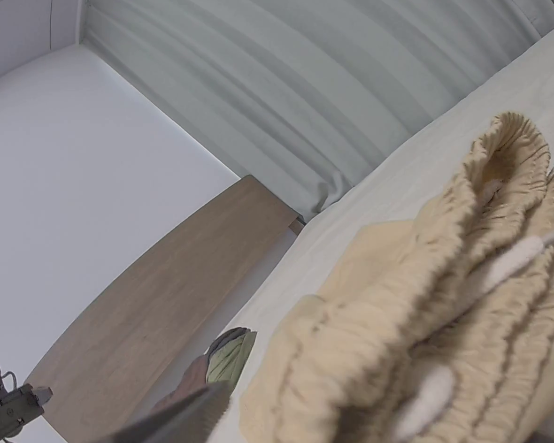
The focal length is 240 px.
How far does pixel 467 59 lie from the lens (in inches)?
23.40

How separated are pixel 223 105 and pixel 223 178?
412 millimetres

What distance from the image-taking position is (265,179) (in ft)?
4.496

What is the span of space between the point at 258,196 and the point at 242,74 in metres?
0.635

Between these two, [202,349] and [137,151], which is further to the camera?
[137,151]

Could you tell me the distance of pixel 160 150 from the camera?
139.3cm

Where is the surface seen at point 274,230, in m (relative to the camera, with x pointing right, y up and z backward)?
(-0.015, -0.046, -1.318)

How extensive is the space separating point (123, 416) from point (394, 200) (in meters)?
1.075

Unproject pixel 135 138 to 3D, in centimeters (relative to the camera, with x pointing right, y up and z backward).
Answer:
(-84.5, 50.5, -136.7)

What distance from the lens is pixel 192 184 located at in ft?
4.467

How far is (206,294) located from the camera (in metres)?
1.010

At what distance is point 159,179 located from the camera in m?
1.294

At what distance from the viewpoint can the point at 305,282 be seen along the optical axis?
19.49 inches

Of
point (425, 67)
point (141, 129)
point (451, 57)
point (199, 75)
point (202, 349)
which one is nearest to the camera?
point (451, 57)

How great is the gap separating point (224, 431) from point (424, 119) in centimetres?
107.3

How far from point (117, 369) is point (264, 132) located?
1.214m

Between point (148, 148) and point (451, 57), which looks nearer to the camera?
point (451, 57)

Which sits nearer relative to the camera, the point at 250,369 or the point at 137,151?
the point at 250,369

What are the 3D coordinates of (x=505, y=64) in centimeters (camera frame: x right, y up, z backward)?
(71.0, 56.7, -52.0)

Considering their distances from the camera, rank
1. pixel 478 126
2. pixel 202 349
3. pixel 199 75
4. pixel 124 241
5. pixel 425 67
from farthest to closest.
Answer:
pixel 199 75 → pixel 124 241 → pixel 202 349 → pixel 425 67 → pixel 478 126

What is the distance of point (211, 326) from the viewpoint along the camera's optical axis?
95.1 cm

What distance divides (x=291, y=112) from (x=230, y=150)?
442 millimetres

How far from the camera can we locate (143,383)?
0.730 metres
